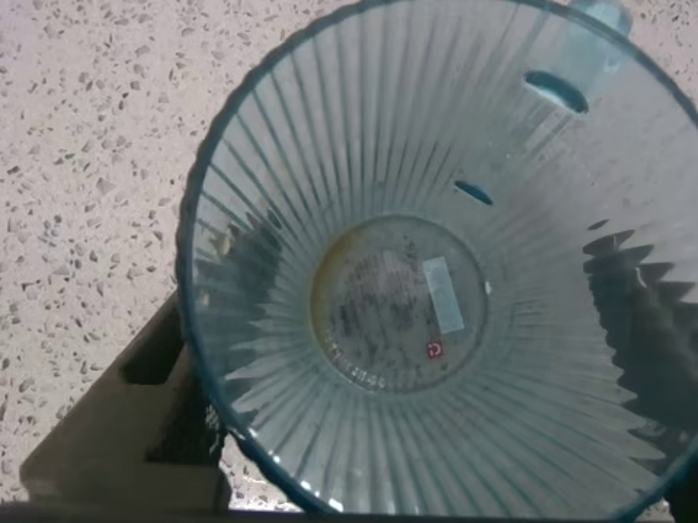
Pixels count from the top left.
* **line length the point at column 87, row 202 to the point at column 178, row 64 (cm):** 6
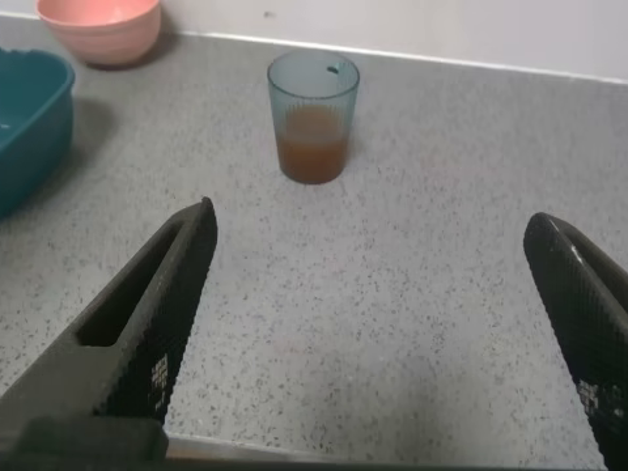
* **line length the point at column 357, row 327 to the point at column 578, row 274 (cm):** 26
